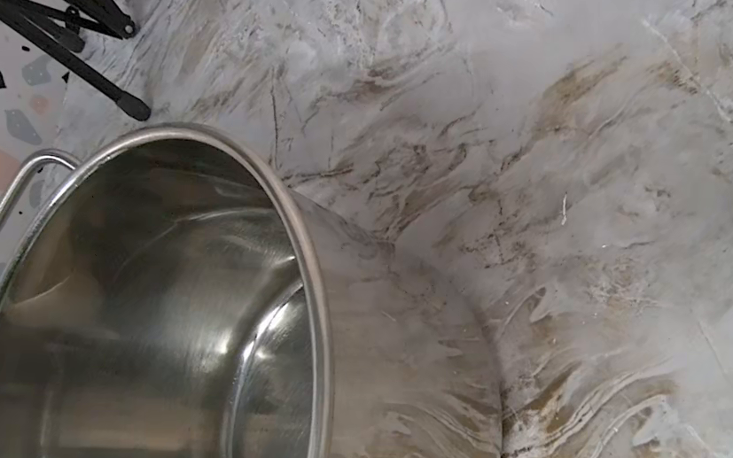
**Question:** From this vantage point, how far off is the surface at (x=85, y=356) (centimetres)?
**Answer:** Depth: 41.8 centimetres.

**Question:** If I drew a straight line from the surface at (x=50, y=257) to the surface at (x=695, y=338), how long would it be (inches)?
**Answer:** Around 14.3 inches.

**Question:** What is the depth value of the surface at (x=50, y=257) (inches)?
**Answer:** Approximately 15.4 inches.

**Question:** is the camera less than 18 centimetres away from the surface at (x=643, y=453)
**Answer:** No

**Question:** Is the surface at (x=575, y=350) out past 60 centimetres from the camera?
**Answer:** No

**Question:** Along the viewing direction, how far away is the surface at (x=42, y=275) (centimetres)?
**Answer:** I'd say 39.5 centimetres.

